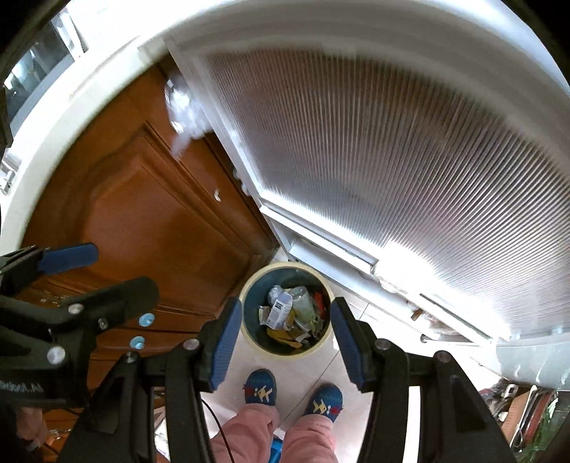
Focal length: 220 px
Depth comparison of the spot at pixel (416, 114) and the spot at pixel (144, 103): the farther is the spot at pixel (144, 103).
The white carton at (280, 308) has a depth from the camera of 601 mm.
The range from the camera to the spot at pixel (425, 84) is 73 mm.
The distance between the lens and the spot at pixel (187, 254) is 409 mm.
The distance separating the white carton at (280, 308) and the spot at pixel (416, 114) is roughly 574 mm.
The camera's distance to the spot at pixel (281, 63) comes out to 115 mm.
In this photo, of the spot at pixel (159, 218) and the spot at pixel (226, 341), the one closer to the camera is the spot at pixel (226, 341).
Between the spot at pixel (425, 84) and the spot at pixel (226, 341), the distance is 161 mm.
